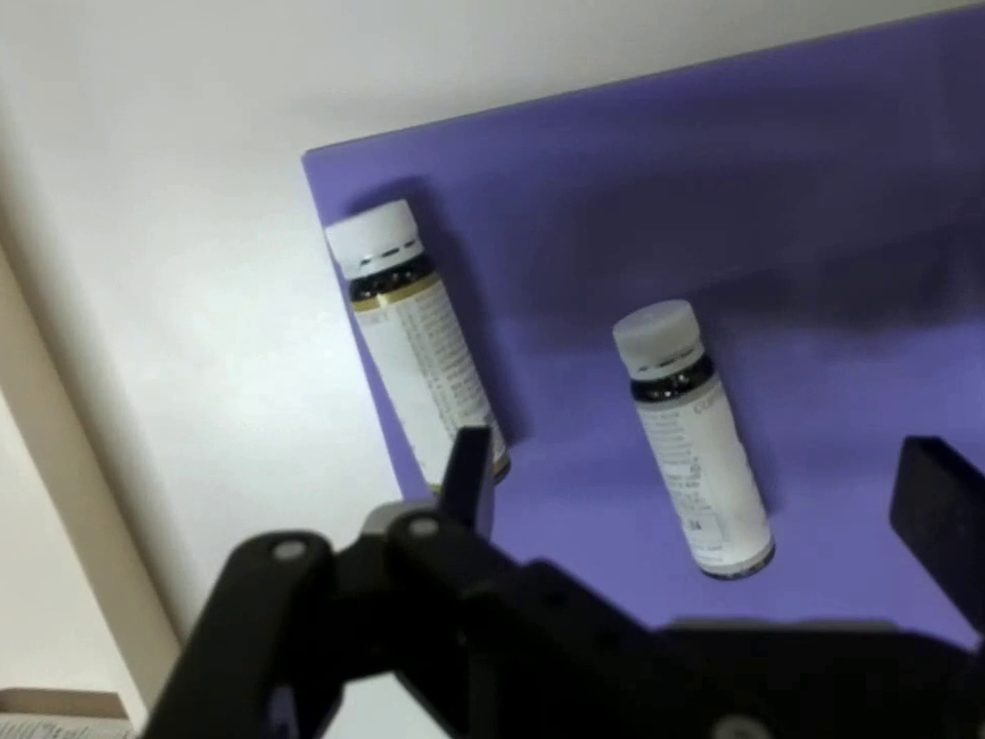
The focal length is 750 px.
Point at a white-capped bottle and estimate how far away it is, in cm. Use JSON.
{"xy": [700, 442], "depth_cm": 19.7}
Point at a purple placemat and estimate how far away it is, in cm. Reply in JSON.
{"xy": [594, 195], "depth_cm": 19.8}
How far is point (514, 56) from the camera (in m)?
0.19
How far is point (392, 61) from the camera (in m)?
0.19
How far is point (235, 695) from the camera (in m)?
0.08
